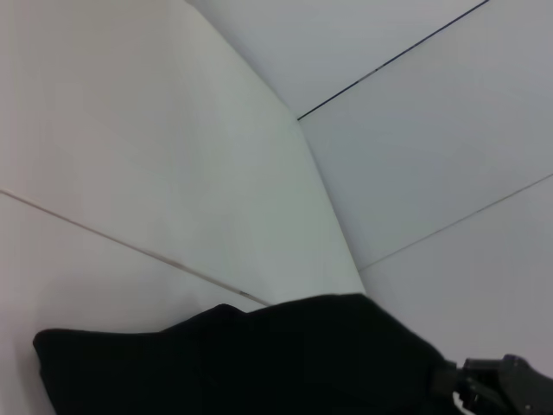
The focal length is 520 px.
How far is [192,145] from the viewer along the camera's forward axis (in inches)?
24.17

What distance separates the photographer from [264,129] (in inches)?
35.88

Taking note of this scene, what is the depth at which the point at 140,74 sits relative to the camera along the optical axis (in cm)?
58.4

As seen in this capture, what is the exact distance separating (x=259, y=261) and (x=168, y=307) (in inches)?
8.30

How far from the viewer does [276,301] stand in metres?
0.608

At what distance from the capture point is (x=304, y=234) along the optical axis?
82.3 cm

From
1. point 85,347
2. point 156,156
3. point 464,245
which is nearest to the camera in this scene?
point 85,347

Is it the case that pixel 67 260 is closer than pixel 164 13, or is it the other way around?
pixel 67 260

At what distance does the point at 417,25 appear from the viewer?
1.040 meters

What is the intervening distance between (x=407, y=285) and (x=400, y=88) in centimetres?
40.2

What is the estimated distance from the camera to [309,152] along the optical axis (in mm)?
1129

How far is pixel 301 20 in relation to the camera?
3.216 ft

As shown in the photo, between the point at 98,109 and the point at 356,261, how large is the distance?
65.3 centimetres

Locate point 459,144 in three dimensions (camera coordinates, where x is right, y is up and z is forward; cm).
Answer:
(34.8, 12.2, 97.9)

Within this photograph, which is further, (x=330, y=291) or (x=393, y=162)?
(x=393, y=162)

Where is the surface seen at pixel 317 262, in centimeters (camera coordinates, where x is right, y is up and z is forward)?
(7.3, -8.0, 81.2)

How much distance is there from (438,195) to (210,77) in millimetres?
471

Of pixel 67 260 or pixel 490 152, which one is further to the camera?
pixel 490 152

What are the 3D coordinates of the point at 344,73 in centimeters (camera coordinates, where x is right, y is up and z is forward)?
(15.4, 28.5, 110.2)

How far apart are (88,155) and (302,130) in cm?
77.5

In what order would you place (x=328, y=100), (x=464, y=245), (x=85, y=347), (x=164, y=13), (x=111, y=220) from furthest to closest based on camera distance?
(x=328, y=100)
(x=464, y=245)
(x=164, y=13)
(x=111, y=220)
(x=85, y=347)

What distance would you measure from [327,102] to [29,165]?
861mm

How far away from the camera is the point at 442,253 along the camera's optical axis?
3.072 feet
